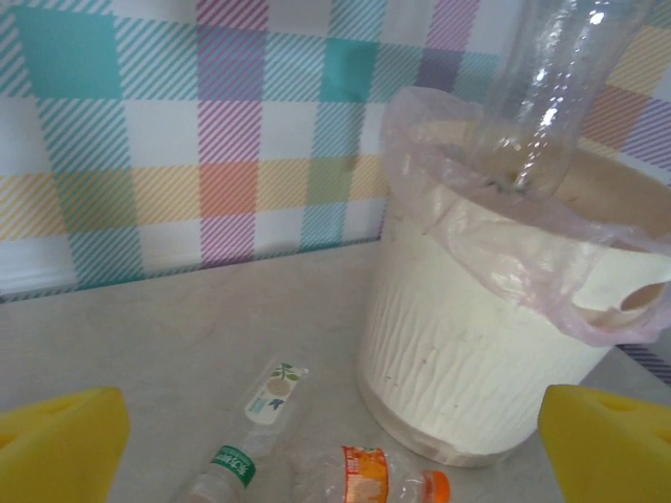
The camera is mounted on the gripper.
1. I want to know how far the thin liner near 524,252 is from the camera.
26.8cm
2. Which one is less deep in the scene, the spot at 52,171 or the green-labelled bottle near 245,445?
the green-labelled bottle near 245,445
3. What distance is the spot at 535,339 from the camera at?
30.2cm
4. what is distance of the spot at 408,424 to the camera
42.3cm
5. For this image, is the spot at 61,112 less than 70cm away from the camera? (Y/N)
Y
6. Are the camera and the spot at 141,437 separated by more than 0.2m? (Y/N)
Y
